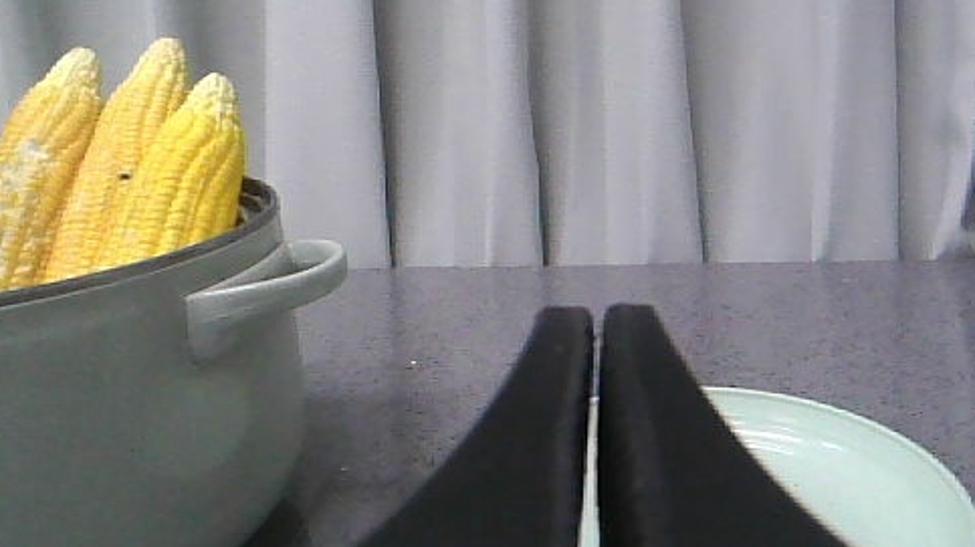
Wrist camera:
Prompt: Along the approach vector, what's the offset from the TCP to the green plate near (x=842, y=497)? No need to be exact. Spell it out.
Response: twenty-three centimetres

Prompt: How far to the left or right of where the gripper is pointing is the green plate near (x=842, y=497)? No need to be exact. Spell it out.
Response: right by ten centimetres

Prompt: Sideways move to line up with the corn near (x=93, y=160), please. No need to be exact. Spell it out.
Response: left by twenty-two centimetres

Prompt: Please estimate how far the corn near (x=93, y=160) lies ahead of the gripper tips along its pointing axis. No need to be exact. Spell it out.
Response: thirty-two centimetres

